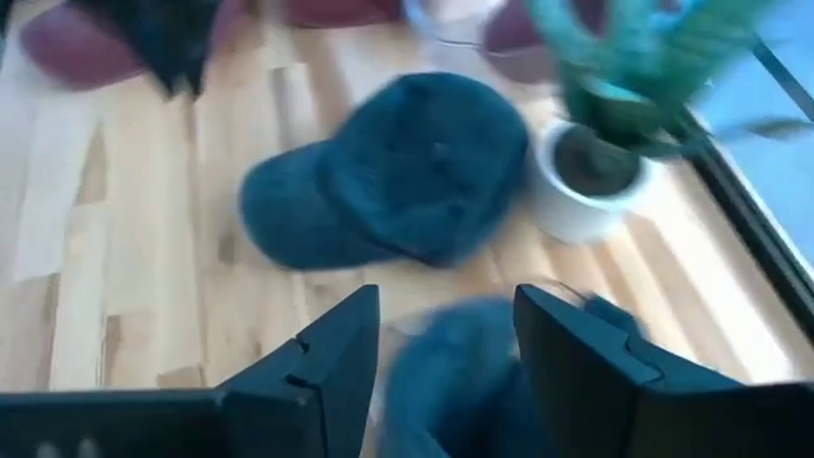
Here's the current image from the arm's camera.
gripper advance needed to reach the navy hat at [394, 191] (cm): 26.2
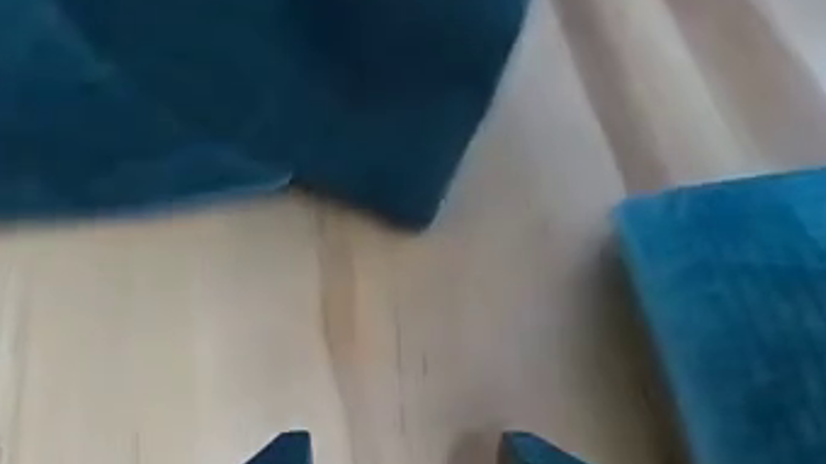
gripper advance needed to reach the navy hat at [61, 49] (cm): 12.4
